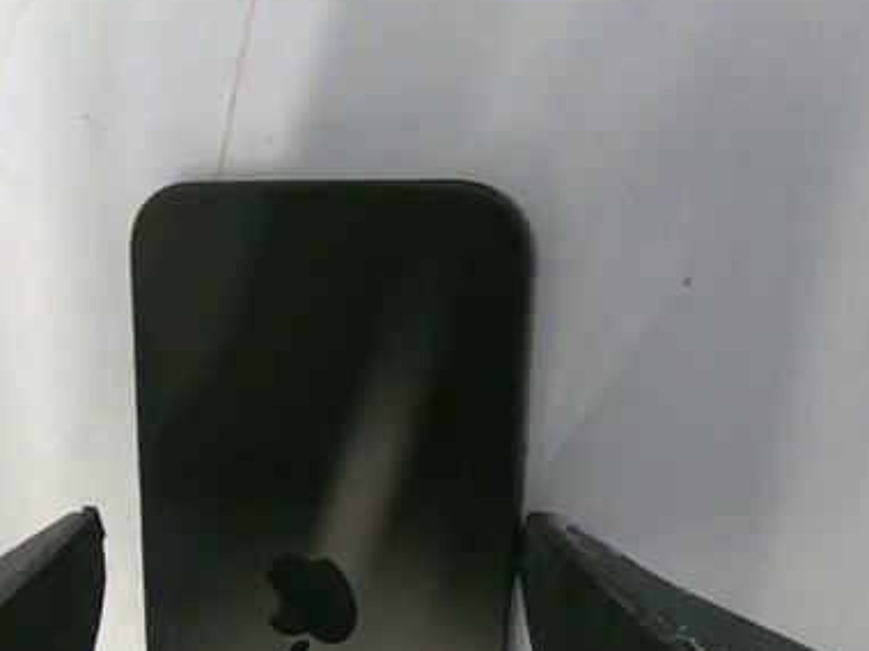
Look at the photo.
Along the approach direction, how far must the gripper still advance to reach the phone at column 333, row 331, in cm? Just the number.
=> 2.7
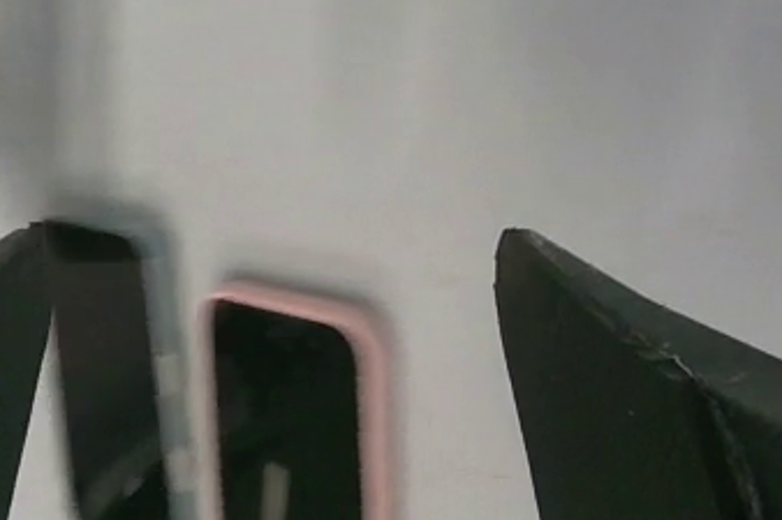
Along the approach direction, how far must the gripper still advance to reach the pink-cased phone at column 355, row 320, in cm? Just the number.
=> 5.7
